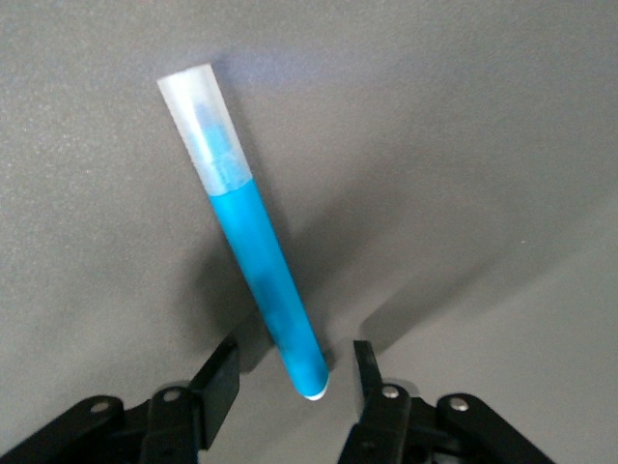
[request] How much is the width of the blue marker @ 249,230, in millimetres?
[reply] about 15 millimetres
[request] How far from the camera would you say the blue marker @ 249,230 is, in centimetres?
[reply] about 12.0 centimetres
